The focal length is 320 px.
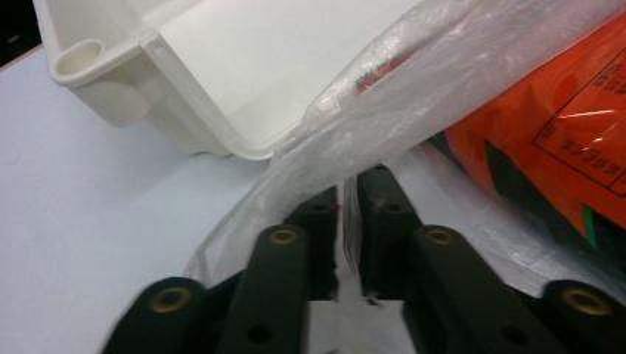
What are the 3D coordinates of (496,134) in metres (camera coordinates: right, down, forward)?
(0.064, -0.015, 0.111)

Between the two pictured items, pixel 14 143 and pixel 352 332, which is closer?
pixel 352 332

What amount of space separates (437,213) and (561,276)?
0.047 meters

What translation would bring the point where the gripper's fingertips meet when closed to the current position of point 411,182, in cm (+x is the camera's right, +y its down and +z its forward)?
(3.3, 0.0, 2.8)

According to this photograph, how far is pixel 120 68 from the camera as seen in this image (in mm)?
102

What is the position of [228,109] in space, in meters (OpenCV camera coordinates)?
(-0.051, -0.040, 0.191)

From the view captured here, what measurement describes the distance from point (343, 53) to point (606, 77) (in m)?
0.128

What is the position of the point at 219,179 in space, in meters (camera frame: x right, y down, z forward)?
(-0.049, 0.001, 0.167)

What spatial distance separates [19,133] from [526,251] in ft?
0.993

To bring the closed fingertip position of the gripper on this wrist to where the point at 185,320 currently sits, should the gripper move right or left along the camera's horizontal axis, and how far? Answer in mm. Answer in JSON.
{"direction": "left", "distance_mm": 31}

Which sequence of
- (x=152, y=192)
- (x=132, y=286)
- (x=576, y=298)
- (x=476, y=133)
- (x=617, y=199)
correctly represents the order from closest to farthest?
(x=576, y=298) → (x=617, y=199) → (x=476, y=133) → (x=132, y=286) → (x=152, y=192)

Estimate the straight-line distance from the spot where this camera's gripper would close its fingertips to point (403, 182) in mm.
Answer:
41

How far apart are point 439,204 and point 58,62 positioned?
14.8 centimetres

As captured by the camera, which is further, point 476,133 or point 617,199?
point 476,133

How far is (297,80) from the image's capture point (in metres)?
0.191

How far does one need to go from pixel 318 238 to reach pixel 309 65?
0.459 ft

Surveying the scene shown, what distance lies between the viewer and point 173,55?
0.340ft

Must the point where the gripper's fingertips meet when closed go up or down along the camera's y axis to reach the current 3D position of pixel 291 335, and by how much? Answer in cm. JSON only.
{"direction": "down", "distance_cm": 2.2}

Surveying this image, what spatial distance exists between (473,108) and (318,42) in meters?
0.125

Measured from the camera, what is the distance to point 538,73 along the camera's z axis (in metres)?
0.106

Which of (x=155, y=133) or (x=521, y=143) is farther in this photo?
(x=155, y=133)

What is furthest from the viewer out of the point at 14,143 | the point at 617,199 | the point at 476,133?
the point at 14,143

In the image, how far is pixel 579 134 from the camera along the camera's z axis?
0.312 ft

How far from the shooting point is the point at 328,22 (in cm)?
21.0

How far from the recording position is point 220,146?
0.155 meters

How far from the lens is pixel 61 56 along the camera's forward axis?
10.3 cm

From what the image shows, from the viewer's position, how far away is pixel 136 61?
102 millimetres
